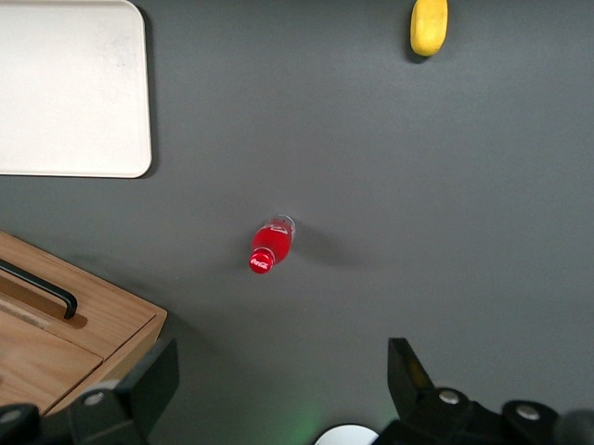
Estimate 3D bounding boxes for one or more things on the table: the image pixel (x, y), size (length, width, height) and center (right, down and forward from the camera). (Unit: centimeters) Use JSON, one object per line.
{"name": "red coca-cola bottle", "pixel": [272, 242], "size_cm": [4.5, 4.2, 18.6], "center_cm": [-3.0, 2.1, 51.1]}

